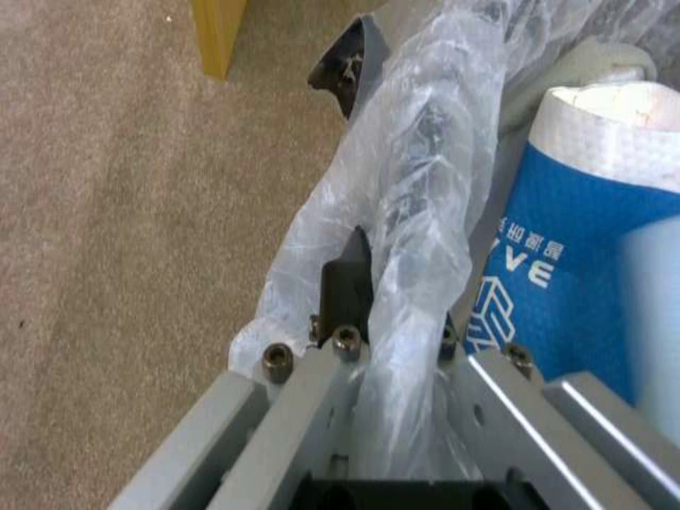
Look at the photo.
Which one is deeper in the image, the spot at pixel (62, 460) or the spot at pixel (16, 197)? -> the spot at pixel (16, 197)
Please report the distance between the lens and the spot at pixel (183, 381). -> Depth: 33.4 cm.
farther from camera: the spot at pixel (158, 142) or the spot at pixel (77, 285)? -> The farther one is the spot at pixel (158, 142).
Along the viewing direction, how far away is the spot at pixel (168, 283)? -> 35.3 cm.
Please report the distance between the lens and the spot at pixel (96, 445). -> It's roughly 30.6 cm from the lens.
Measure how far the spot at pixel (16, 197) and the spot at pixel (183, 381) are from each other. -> Straight line: 22.2 cm.
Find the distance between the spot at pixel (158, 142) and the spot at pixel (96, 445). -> 23.9 cm or so.
